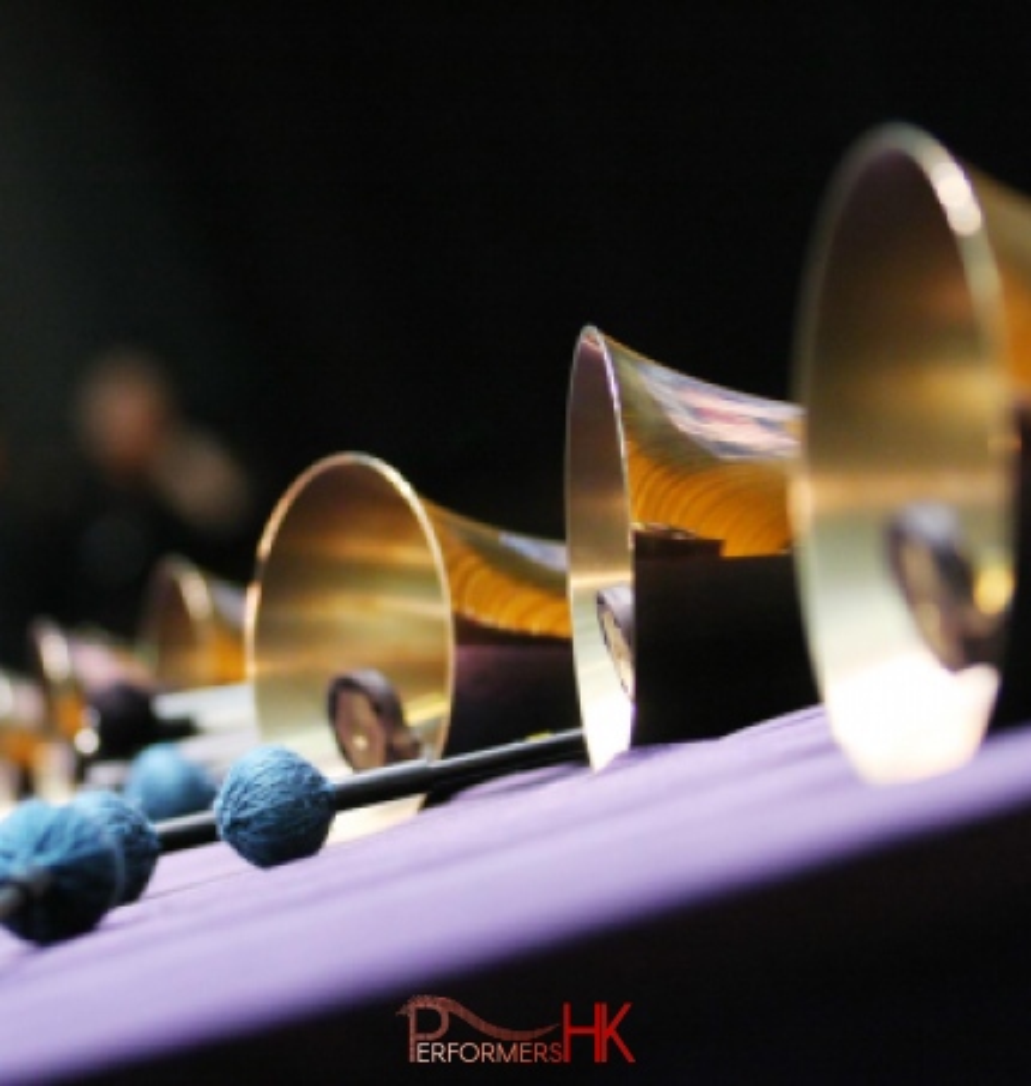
closer: pixel (866, 725) or pixel (583, 463) ... pixel (866, 725)
depth to the brass handbell at (677, 554) ... 81 centimetres
nearer item, pixel (725, 888) vs pixel (34, 816) ... pixel (725, 888)
